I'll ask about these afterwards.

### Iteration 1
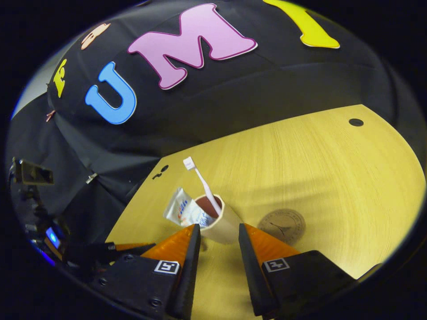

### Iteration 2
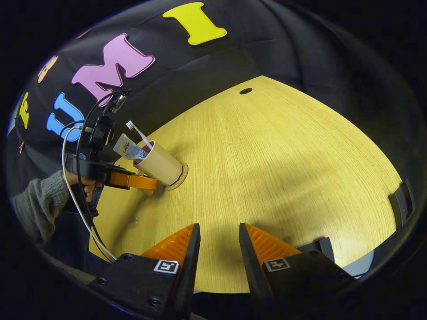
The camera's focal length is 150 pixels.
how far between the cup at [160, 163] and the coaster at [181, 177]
6.4 cm.

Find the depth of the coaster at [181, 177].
32.8 cm.

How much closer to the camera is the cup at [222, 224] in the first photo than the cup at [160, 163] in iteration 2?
10.1 cm.

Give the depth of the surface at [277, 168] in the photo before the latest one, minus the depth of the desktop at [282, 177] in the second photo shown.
13.5 cm.

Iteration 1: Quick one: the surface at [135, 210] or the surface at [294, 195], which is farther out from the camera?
The surface at [135, 210].

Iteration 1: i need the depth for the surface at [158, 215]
42.9 cm.

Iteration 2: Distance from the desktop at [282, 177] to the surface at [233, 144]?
14.9 cm.

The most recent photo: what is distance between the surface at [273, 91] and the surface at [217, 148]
28.5 cm.

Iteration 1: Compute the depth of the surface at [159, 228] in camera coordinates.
37.1 cm.

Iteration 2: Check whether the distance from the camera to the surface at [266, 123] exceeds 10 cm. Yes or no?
Yes.

